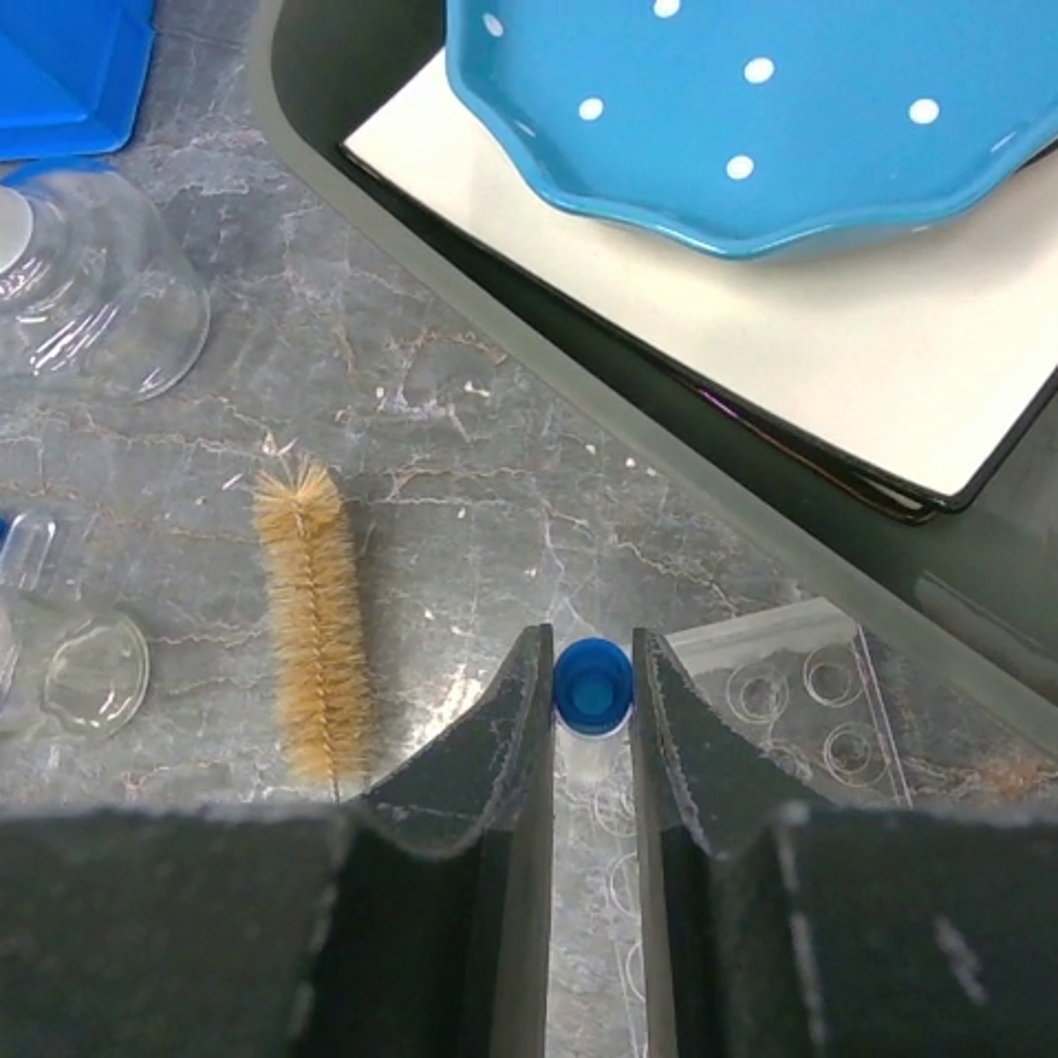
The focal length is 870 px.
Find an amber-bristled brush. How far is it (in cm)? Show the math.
Location: (316, 622)
Opposite edges: (274, 635), (359, 624)
Apparent span = √((359 − 274)² + (635 − 624)²) = 86 px
Real span ≈ 2.6 cm
Distance = focal length × real span ÷ apparent span = 870 × 2.6 ÷ 86 = 26.3 cm
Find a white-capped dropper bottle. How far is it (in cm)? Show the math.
Location: (67, 292)
Opposite edges: (28, 382), (70, 161)
Apparent span = √((70 − 28)² + (382 − 161)²) = 225 px
Real span ≈ 7.2 cm
Distance = focal length × real span ÷ apparent span = 870 × 7.2 ÷ 225 = 27.8 cm
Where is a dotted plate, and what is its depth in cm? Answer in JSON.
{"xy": [728, 126], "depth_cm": 22.8}
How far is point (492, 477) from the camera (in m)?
0.272
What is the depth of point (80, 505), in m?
0.300
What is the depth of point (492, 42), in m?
0.249
